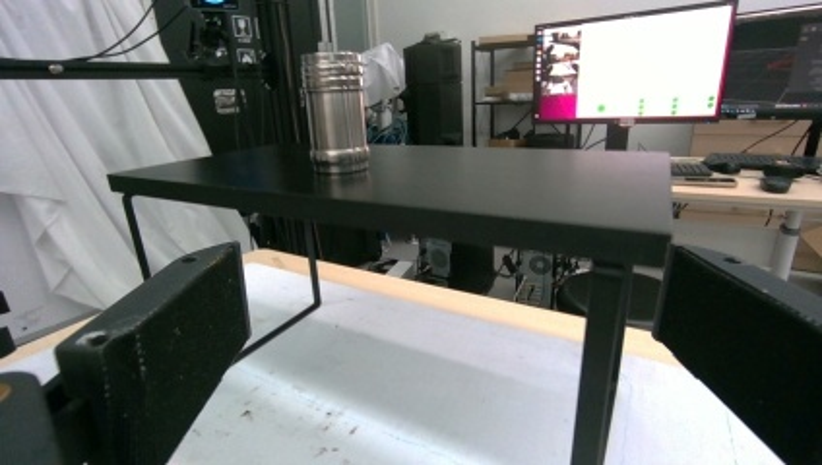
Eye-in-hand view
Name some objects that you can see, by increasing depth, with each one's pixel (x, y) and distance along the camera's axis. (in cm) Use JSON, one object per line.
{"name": "silver metal canister", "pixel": [332, 84], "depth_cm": 27.4}
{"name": "black computer mouse", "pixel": [774, 185], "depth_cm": 107.1}
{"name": "computer monitor", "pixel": [774, 70], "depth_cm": 126.8}
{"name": "black computer mouse", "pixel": [724, 167], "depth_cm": 130.4}
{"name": "black keyboard", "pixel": [751, 161], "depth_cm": 132.0}
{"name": "black keyboard", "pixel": [679, 169], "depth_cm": 132.2}
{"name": "computer monitor", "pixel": [665, 64], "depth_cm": 135.9}
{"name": "white curtain", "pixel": [61, 142], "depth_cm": 148.7}

